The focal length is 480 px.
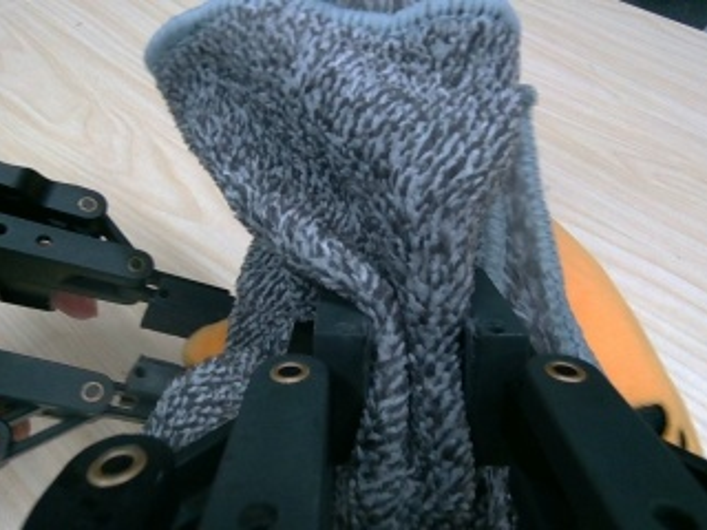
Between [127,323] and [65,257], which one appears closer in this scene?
[65,257]

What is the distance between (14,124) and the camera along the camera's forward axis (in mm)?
296

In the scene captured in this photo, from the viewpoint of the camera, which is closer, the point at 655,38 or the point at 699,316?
the point at 699,316

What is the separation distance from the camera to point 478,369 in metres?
0.072

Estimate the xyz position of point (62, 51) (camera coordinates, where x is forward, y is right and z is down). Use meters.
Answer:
(0.335, -0.202, -0.149)

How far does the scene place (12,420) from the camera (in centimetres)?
12.2

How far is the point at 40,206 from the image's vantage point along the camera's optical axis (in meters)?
0.136

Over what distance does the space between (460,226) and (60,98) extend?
1.076ft

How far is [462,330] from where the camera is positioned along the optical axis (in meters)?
0.074

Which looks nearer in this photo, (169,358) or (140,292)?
(140,292)

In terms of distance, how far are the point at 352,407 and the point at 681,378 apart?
0.205 metres

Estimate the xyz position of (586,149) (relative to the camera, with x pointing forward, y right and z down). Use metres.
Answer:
(0.291, 0.143, -0.071)

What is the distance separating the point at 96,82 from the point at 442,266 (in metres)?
0.328

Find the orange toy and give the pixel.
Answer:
(599, 321)

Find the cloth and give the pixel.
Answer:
[378,166]

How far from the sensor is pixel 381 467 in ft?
0.238

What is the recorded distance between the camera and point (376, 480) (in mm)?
72

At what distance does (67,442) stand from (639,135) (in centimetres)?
35.1

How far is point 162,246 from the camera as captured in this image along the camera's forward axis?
249 mm
